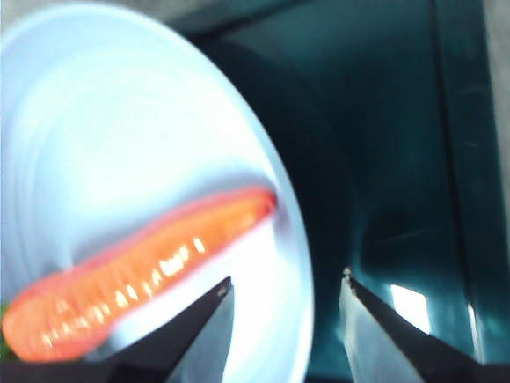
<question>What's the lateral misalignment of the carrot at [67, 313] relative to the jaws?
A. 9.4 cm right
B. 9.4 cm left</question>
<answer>B. 9.4 cm left</answer>
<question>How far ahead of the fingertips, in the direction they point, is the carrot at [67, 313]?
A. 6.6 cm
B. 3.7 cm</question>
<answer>B. 3.7 cm</answer>
